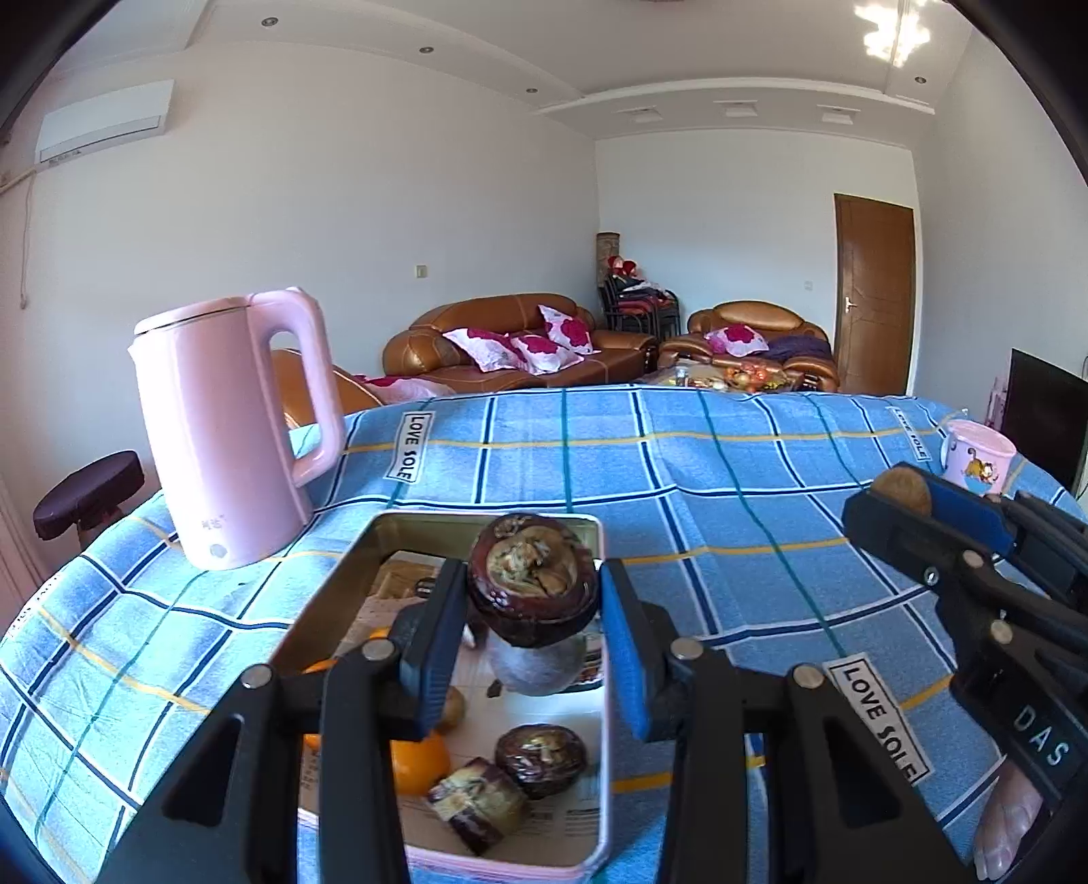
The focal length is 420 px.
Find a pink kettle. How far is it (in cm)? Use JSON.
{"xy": [232, 477], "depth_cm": 26.9}
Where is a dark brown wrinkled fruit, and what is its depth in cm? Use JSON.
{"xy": [530, 572], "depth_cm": 10.8}
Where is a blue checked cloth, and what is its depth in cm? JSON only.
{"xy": [719, 495], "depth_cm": 33.6}
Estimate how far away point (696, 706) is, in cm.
6.0
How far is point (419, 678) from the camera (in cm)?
7.0
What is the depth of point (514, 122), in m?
2.77
